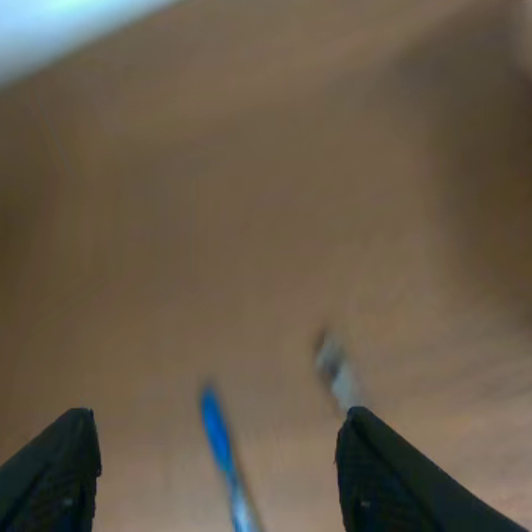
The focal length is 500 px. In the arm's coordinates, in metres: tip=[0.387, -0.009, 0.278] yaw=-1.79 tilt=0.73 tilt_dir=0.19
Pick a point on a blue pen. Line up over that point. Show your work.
Blue pen: pixel (242, 509)
Spot straight below the gripper: (358, 379)
Offset right in the image ≈ -0.090 m
Offset up in the image ≈ -0.098 m
Image right, in the arm's axes = (cos(yaw), sin(yaw)) = (cos(-1.79), sin(-1.79)) = (-0.217, -0.976)
Image up, in the arm's axes = (-sin(yaw), cos(yaw)) = (0.976, -0.217)
Move = offset right * image right + offset up * image up = -0.090 * (-0.217, -0.976) + (-0.098) * (0.976, -0.217) = (-0.076, 0.109) m
Goal = tip + move = (0.387, -0.009) + (-0.076, 0.109) = (0.311, 0.100) m
Length of the move = sqrt((-0.076)^2 + 0.109^2) = 0.133 m
Lined up to begin with (within 0.02 m)? 0.133 >= 0.02, so no
